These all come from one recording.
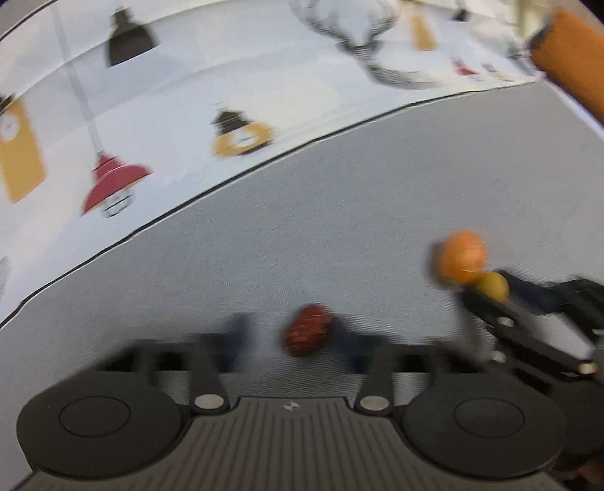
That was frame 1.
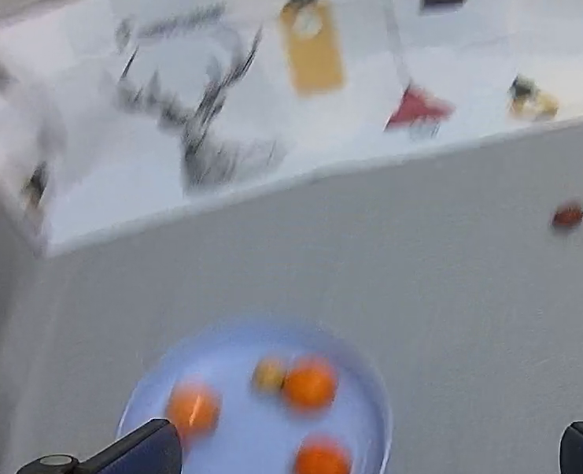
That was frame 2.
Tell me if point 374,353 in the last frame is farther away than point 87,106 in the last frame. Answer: no
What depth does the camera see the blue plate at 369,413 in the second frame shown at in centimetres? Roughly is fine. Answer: ~40 cm
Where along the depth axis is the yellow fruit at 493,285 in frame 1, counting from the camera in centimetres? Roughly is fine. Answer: ~16 cm
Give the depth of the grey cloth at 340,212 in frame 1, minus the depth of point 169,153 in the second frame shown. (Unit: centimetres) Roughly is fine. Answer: -47 cm
